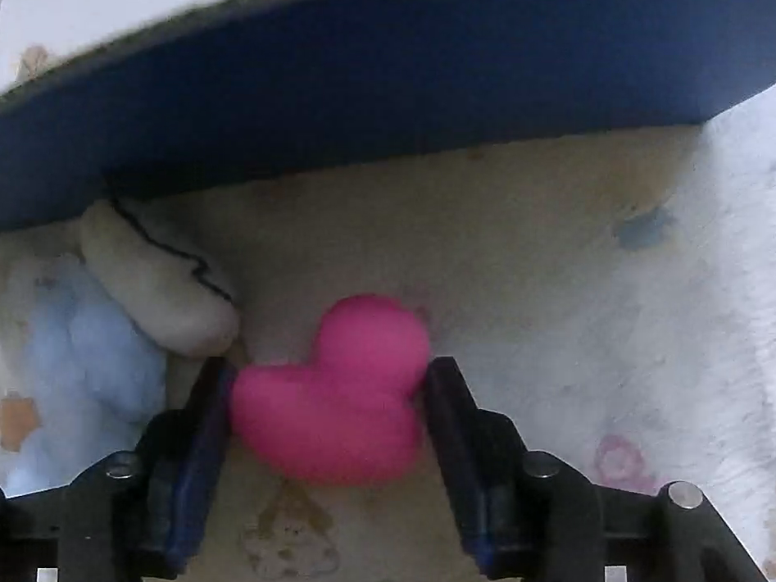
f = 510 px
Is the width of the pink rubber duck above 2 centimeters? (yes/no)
yes
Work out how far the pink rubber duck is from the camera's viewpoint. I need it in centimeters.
10.6 centimeters
